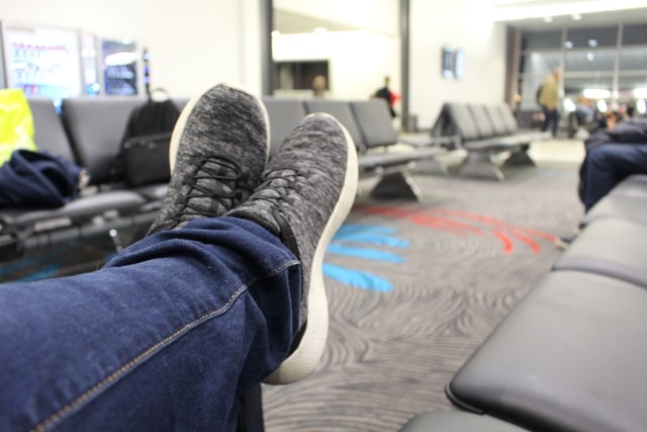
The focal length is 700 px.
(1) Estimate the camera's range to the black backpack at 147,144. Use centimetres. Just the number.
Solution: 381.7
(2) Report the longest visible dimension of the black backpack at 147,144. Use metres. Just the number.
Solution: 0.502
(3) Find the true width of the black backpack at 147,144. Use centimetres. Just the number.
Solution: 26.1
